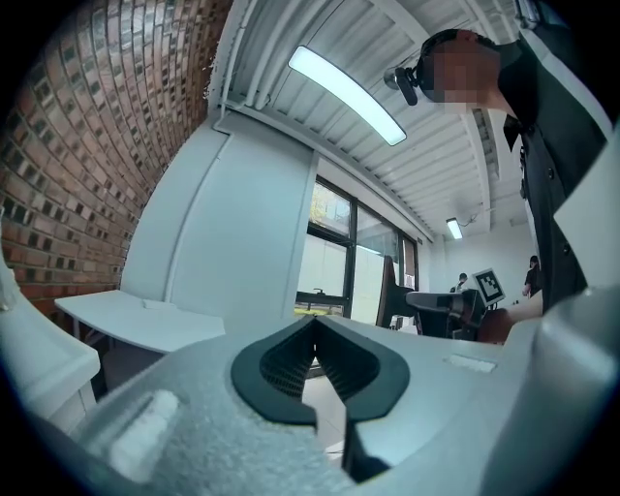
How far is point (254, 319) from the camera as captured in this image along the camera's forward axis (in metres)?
1.024

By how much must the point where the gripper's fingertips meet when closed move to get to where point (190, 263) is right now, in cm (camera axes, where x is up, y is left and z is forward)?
(-8.8, 87.2, 75.7)

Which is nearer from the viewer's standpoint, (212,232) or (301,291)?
(212,232)

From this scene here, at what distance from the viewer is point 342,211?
2247 mm

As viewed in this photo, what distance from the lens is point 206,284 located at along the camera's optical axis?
2.959 ft

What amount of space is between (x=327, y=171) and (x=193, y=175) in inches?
64.83

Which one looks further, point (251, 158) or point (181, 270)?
point (251, 158)

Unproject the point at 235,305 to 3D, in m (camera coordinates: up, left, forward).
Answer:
(-0.467, 0.566, 0.978)

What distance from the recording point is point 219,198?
1.056 m

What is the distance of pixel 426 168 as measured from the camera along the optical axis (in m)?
1.777

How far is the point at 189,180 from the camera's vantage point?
93.7 cm

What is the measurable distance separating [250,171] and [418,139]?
2.093m

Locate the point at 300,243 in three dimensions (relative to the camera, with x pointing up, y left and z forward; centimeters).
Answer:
(-0.3, 10.0, 135.0)

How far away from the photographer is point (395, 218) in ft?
9.177

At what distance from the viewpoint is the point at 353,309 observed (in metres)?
1.978

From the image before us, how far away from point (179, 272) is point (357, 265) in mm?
2149

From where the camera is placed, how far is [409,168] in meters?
1.891

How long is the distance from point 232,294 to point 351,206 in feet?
6.930

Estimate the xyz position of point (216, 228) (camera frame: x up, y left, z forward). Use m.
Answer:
(0.117, 0.731, 1.012)

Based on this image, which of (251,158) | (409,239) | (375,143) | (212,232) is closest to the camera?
(212,232)

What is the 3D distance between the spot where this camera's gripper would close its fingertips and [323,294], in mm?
1709

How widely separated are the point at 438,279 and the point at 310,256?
12.218 ft

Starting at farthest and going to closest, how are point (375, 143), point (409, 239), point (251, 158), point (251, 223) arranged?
point (409, 239)
point (375, 143)
point (251, 158)
point (251, 223)

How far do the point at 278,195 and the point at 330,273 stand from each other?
1.176 metres

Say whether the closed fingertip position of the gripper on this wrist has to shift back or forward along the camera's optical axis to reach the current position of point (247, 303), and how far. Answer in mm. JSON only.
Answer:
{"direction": "forward", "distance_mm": 916}

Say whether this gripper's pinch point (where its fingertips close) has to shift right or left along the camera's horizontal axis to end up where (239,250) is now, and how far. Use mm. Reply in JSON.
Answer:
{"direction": "left", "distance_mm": 568}

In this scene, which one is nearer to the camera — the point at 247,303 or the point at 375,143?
the point at 247,303
